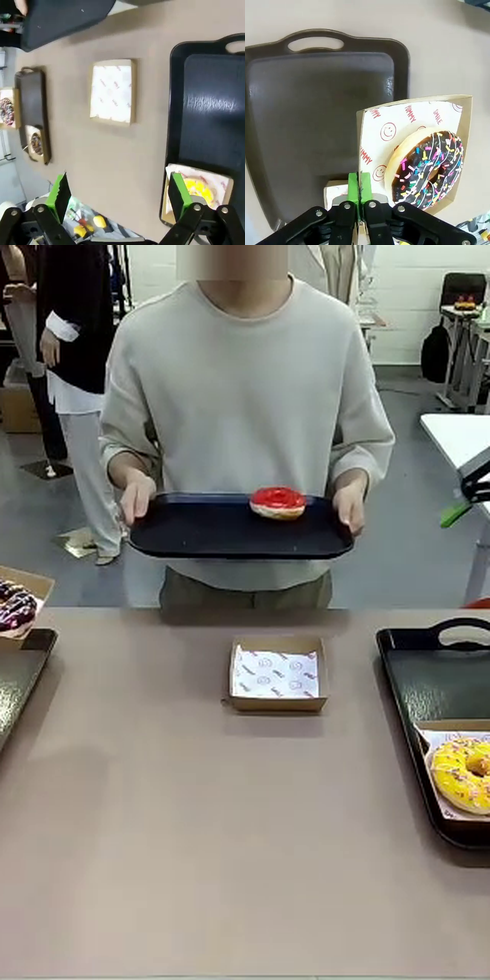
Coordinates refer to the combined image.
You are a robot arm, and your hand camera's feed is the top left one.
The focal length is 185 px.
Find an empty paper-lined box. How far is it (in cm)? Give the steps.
Location: (111, 91)
Edge pixels: (113, 59), (113, 122)
Size in the image = 122 - 59 = 63 px
Physical size ≈ 15.0 cm
Distance = focal length × physical size / size in the image = 185 × 15.0 / 63 = 44.0 cm
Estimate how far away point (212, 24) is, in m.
0.262
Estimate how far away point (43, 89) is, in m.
0.635
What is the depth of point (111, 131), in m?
0.467
